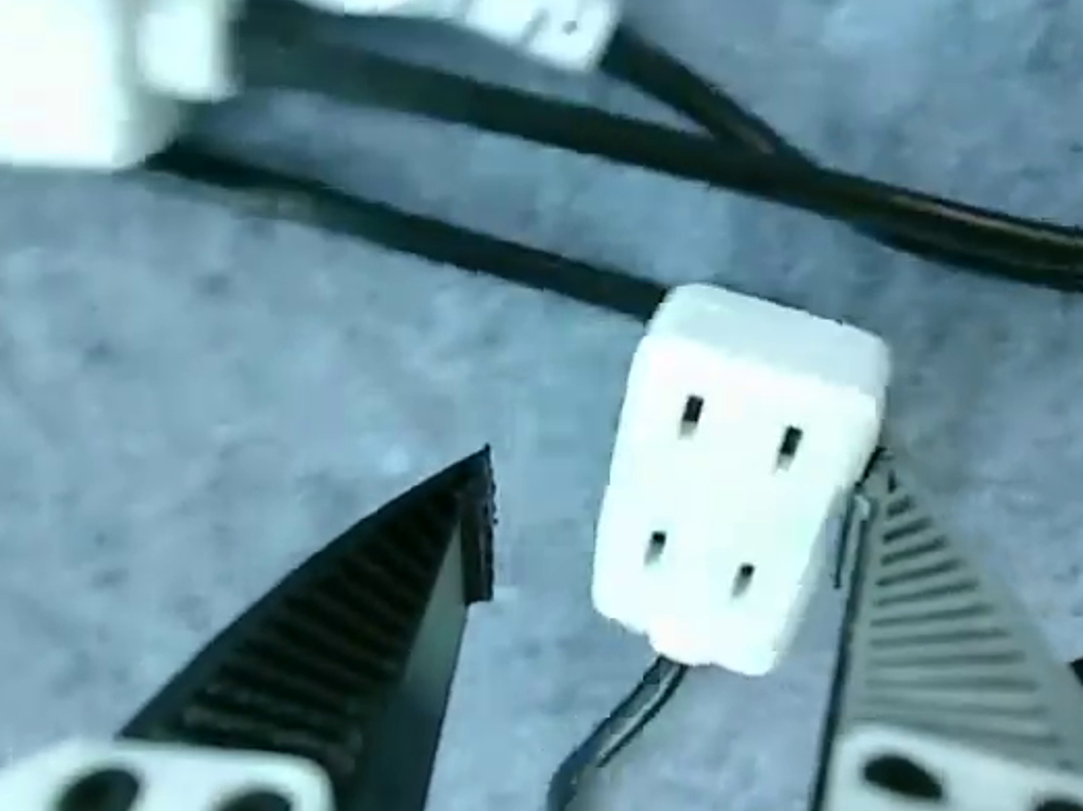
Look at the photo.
| grip width for the white outlet socket | 2.8 cm |
| longest extent of the white outlet socket | 5.2 cm |
| the white outlet socket observed depth | 11.5 cm |
